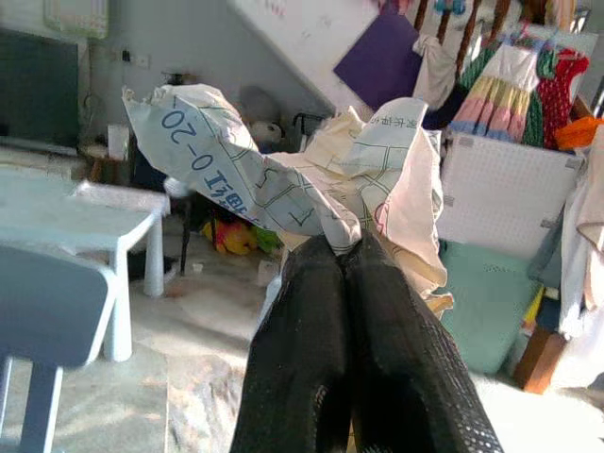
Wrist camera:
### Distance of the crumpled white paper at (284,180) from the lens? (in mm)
88 mm or so.

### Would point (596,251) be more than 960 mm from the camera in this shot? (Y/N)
Y.

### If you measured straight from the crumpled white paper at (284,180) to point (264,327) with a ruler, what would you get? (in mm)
Approximately 34 mm.

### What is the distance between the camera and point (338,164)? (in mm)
130 mm, roughly.

